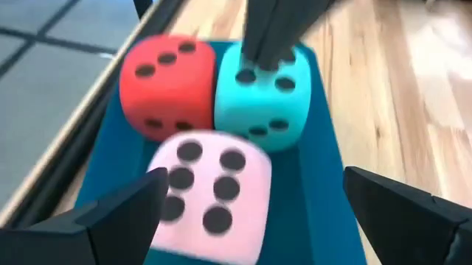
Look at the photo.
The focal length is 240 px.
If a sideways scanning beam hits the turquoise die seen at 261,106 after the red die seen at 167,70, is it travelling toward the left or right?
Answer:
Right
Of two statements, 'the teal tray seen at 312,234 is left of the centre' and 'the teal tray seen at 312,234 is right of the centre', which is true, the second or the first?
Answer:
The second
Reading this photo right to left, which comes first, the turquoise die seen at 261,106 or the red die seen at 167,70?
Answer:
The turquoise die
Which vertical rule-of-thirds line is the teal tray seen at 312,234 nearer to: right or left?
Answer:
Right
